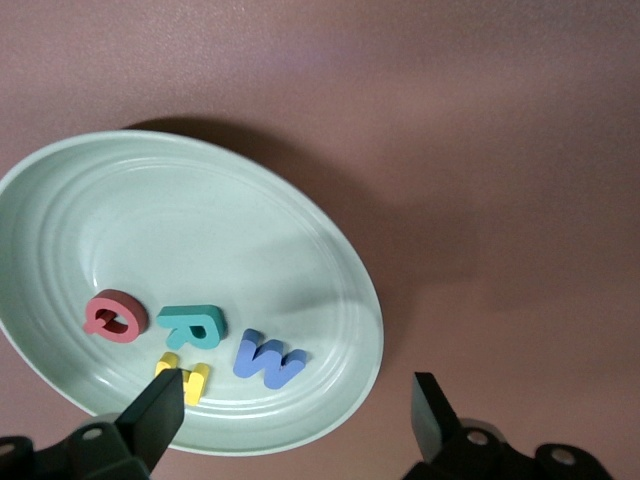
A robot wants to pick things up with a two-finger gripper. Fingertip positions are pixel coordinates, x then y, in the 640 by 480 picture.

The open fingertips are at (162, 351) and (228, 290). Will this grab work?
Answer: Yes

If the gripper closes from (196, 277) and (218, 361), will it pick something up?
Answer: Yes

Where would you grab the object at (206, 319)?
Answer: [[182, 289], [207, 353]]

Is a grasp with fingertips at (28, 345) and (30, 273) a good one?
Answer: No

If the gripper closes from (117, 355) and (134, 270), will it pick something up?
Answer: Yes

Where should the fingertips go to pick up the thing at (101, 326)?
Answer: [[76, 285], [159, 340]]

